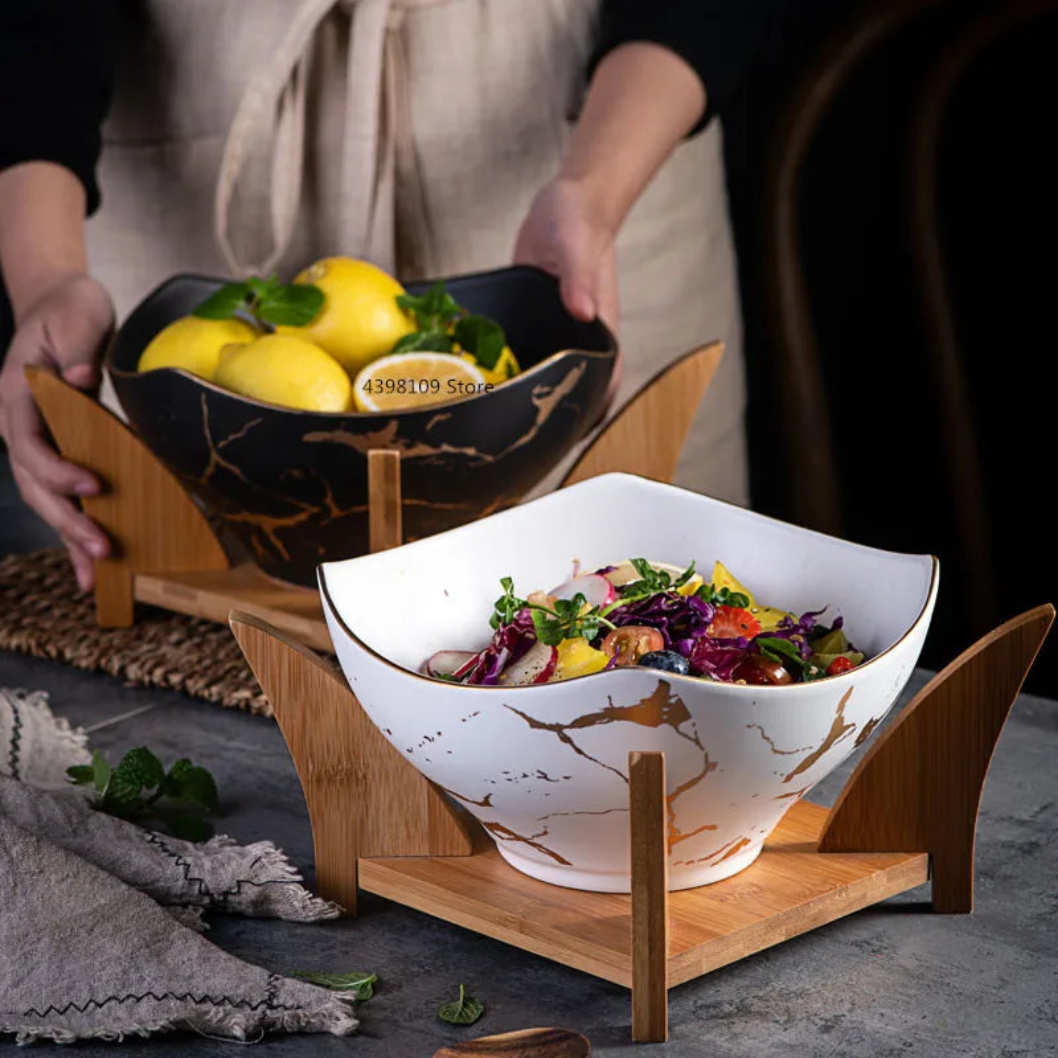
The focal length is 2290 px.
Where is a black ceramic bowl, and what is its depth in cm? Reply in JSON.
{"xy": [328, 450], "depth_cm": 112.3}
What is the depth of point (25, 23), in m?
1.505
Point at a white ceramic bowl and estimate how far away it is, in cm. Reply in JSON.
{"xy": [622, 712], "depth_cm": 81.3}
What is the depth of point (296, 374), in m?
1.140
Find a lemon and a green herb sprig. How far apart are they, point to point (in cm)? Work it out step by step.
Lemon: at (284, 373), depth ≈ 114.0 cm
Green herb sprig: at (152, 791), depth ≈ 105.3 cm
Difference across the image ≈ 20.5 cm
Depth difference = 114.0 - 105.3 = 8.7 cm
Distance = √(difference across the image² + depth difference²) = √(20.5² + 8.7²) = 22.3 cm
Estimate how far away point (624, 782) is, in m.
0.833
